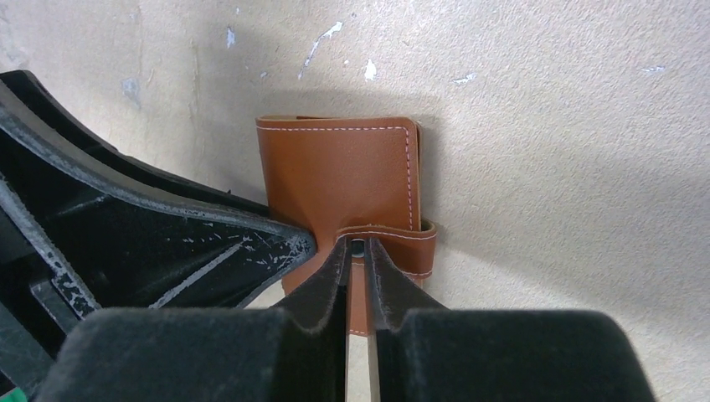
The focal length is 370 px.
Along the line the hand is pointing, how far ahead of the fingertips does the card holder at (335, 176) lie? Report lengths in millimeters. ~20mm.
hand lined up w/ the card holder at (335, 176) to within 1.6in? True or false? True.
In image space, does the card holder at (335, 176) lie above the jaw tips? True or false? True.
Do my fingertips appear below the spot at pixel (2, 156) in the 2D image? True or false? True.
